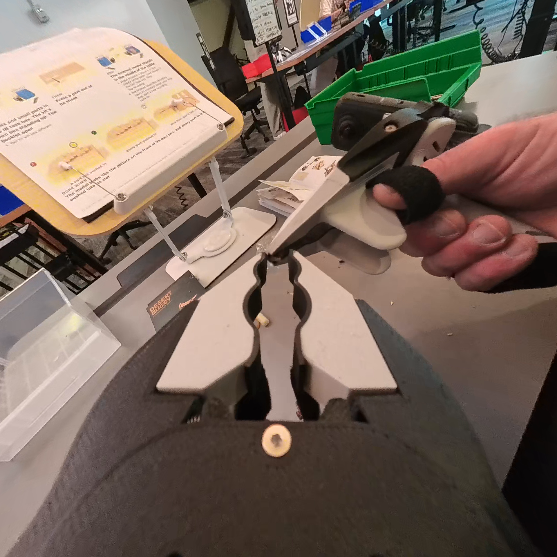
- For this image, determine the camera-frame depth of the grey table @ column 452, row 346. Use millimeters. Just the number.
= 211
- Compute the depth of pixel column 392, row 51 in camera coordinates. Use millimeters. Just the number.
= 3258
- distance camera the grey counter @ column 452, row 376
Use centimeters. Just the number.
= 19.7
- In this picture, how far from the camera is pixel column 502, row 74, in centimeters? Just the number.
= 51.2
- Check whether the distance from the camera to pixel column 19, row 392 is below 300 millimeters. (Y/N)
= N
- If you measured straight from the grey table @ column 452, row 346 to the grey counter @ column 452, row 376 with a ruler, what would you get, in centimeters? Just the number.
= 2.8
